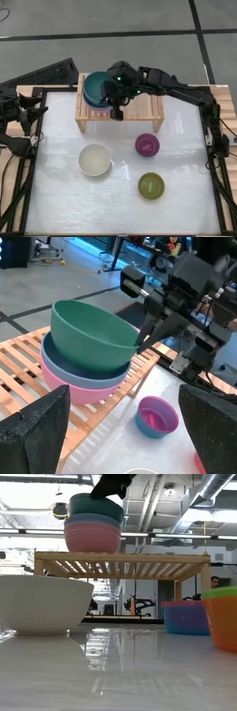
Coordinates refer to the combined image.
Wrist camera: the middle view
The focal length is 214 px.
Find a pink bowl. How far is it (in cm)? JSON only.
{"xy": [84, 390], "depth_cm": 31.9}
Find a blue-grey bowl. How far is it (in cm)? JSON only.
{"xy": [82, 371], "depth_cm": 32.0}
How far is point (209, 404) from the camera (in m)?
0.080
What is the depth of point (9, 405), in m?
0.322
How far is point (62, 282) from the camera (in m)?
3.615
